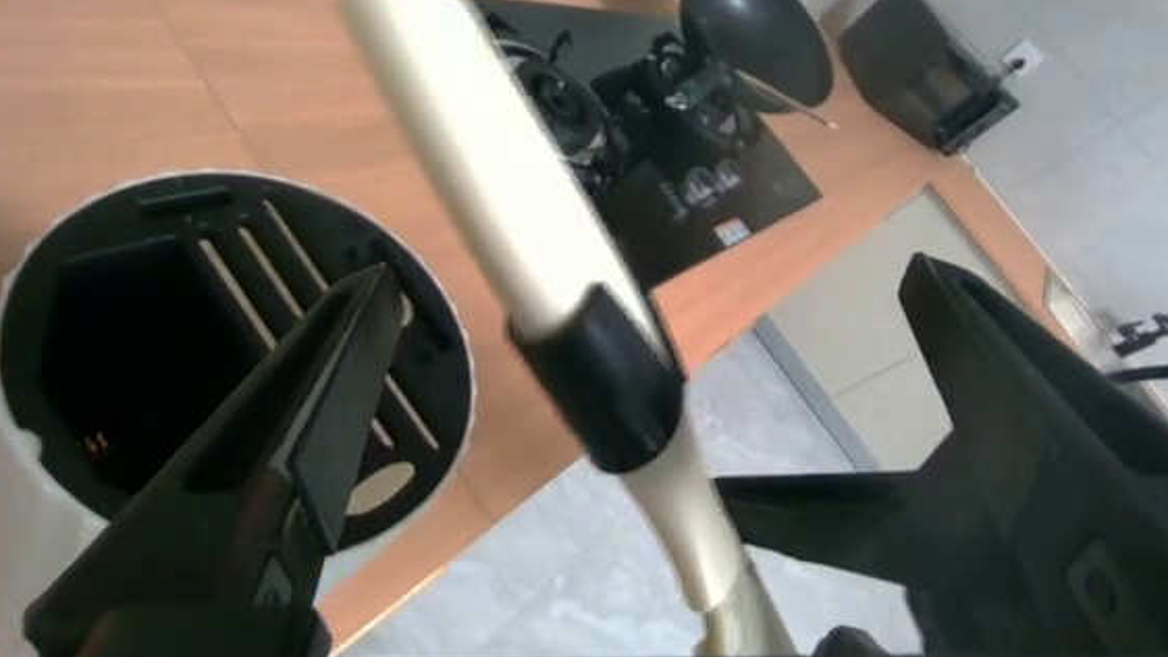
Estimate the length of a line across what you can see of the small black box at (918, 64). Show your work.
Real size ≈ 43.9 cm
Edge pixels: (856, 20), (998, 121)
Apparent size = √((998 - 856)² + (121 - 20)²) = 174 px
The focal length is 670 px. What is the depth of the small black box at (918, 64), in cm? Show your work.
Depth = focal length × real size / apparent size = 670 × 43.9 / 174 = 169.0 cm
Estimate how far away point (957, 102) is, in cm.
167.1
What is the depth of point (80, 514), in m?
0.168
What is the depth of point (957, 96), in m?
1.663
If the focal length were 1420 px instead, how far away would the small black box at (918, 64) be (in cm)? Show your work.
Depth = focal length × real size / apparent size = 1420 × 43.9 / 174 = 358.3 cm
